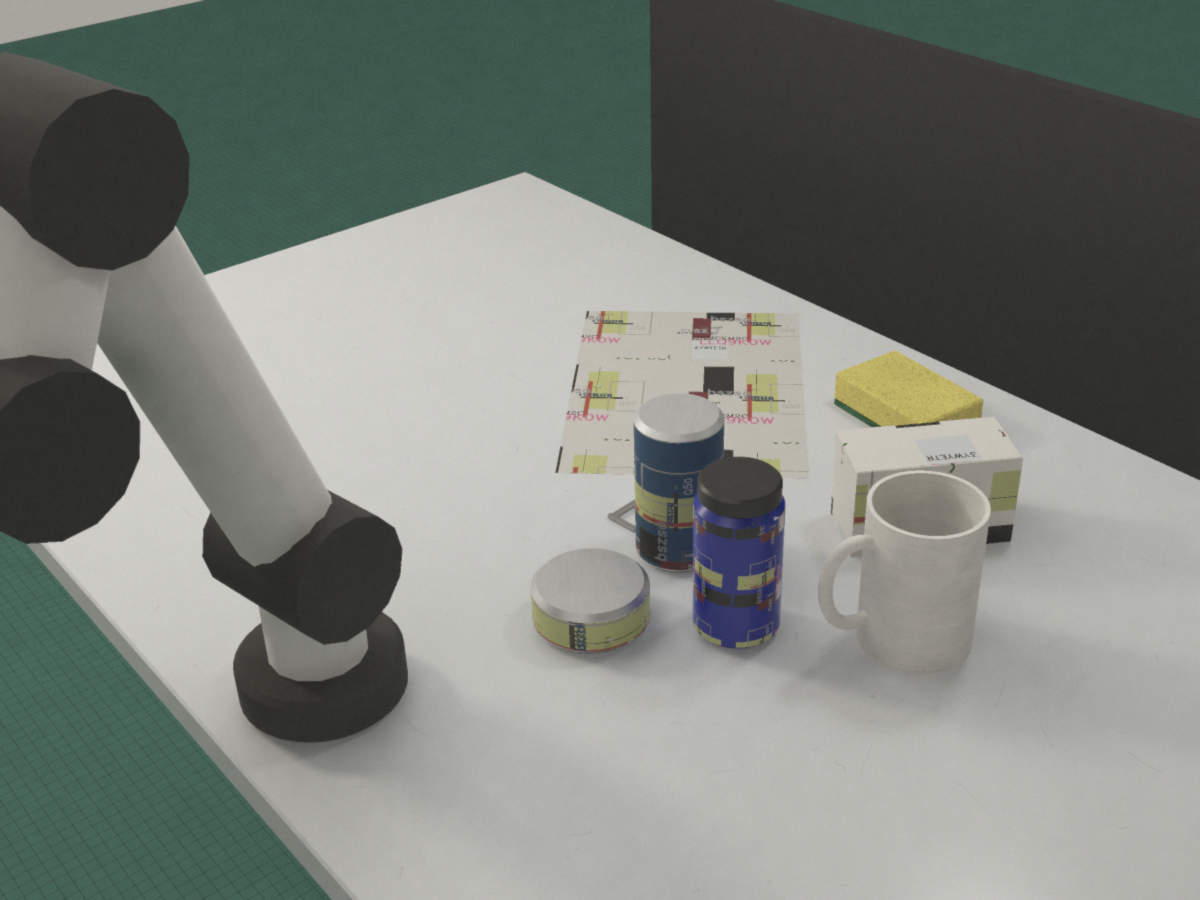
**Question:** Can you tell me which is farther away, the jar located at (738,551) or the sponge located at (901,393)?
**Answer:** the sponge

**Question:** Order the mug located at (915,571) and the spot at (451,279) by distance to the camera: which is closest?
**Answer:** the mug located at (915,571)

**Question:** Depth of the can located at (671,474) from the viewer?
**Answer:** 106.9 cm

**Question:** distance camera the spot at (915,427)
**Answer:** 113.9 cm

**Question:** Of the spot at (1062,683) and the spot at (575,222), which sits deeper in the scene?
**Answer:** the spot at (575,222)

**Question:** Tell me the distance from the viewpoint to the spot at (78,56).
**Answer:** 490.3 cm

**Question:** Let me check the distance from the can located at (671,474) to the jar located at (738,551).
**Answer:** 10.1 cm

